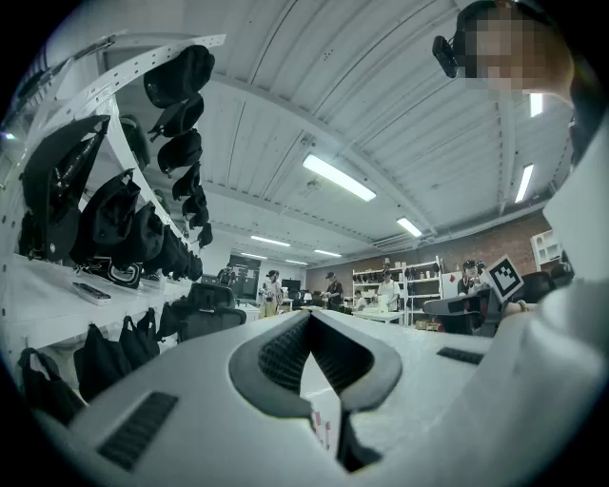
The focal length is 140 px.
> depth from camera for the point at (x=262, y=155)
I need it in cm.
The depth is 186.9 cm.
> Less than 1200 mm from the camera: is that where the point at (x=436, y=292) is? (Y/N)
N
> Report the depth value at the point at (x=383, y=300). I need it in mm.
The camera is 2308 mm from the point at (x=383, y=300).
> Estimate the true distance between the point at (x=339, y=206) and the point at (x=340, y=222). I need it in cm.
Best guess: 72.5 cm.
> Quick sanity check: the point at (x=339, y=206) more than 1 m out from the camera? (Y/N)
Y
